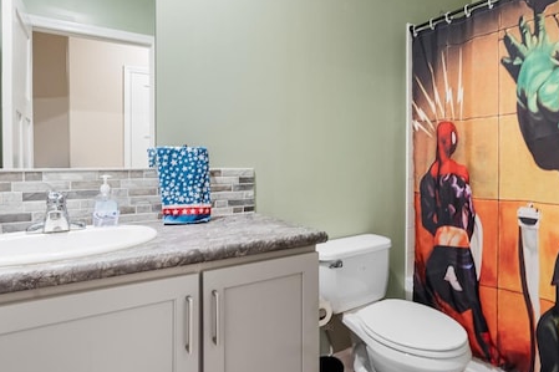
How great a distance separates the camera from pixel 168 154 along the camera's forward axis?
51.3 inches

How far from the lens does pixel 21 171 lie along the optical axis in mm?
1210

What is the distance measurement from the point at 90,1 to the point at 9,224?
770mm

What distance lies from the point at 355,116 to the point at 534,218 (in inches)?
38.0

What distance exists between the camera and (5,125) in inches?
47.8

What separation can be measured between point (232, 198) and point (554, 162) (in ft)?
4.40

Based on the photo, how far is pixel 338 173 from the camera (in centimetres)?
179

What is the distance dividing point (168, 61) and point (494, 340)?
1892 millimetres

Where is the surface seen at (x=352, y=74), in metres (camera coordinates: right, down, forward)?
(0.39, -0.59, 1.81)

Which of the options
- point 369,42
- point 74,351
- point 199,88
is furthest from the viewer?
point 369,42

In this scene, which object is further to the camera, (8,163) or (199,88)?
(199,88)

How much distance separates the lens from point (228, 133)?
1.51 m

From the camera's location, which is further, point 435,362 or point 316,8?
point 316,8

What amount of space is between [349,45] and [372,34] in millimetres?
184

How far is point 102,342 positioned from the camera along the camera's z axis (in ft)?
2.73

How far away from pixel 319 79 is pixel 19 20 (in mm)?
1126

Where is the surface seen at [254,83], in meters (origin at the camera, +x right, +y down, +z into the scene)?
(-0.10, -0.45, 1.56)

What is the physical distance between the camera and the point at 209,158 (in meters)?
1.48

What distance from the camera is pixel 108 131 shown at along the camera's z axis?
4.35 ft

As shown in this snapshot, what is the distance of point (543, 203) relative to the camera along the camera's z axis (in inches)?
53.7

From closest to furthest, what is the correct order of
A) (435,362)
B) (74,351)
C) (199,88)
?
(74,351), (435,362), (199,88)

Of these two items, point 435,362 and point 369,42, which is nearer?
point 435,362

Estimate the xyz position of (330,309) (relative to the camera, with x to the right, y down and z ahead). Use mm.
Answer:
(229, 533, 1527)
